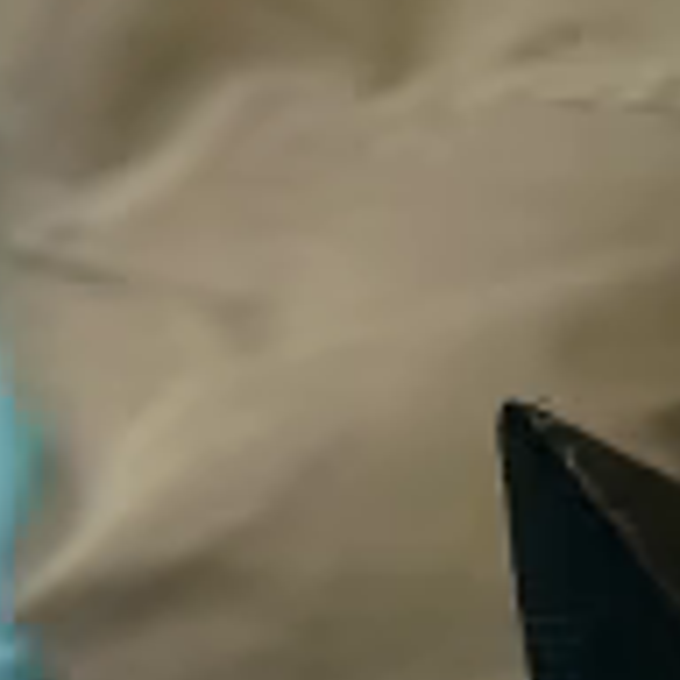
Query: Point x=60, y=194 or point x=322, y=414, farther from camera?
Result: Comparing point x=60, y=194 with point x=322, y=414, the object at greater depth is point x=322, y=414.
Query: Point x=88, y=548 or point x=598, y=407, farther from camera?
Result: Comparing point x=88, y=548 with point x=598, y=407, the object at greater depth is point x=598, y=407.
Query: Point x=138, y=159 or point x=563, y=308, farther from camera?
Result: Comparing point x=138, y=159 with point x=563, y=308, the object at greater depth is point x=563, y=308.
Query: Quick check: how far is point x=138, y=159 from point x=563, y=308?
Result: The distance from point x=138, y=159 to point x=563, y=308 is 0.112 m.
